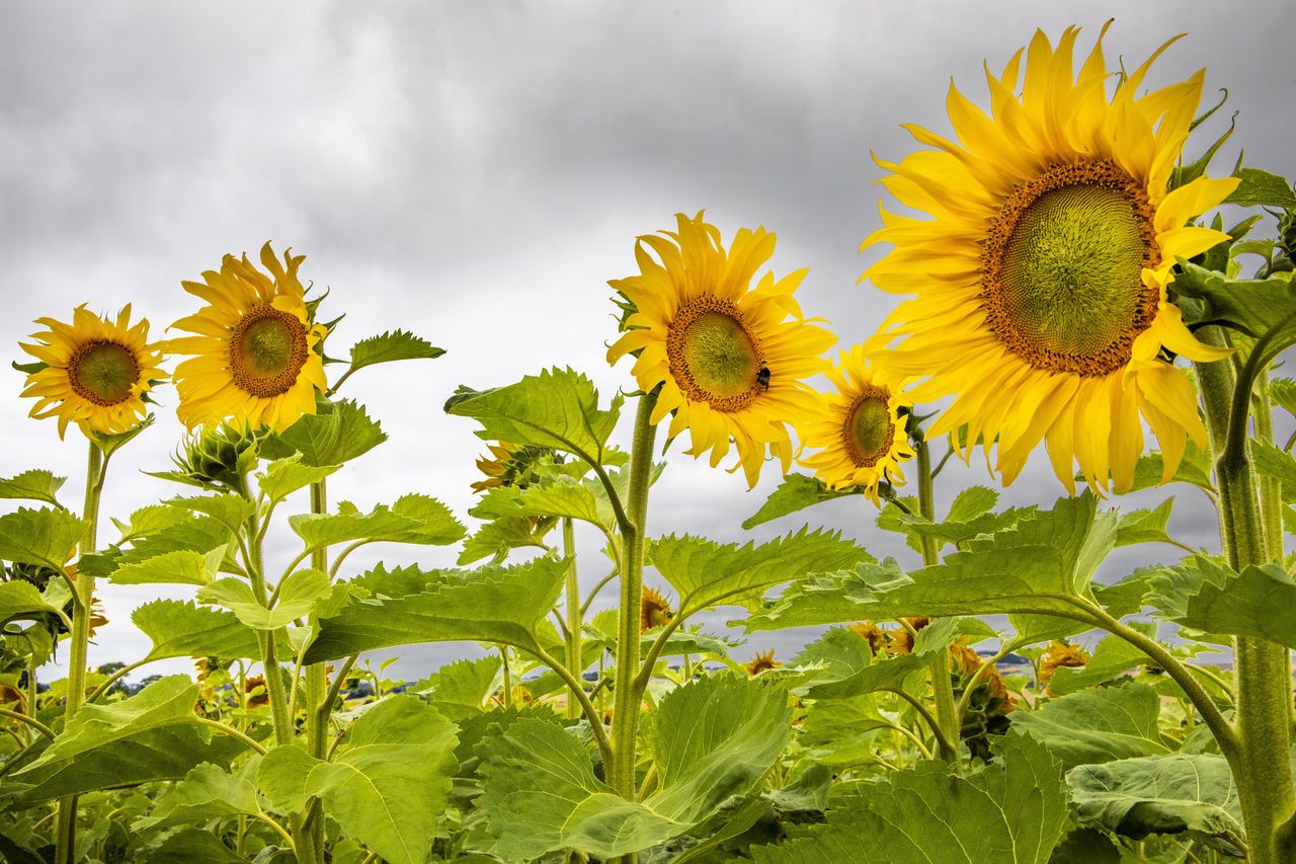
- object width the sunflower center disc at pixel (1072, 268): 12.4 cm.
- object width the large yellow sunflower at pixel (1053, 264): 24.7 cm.
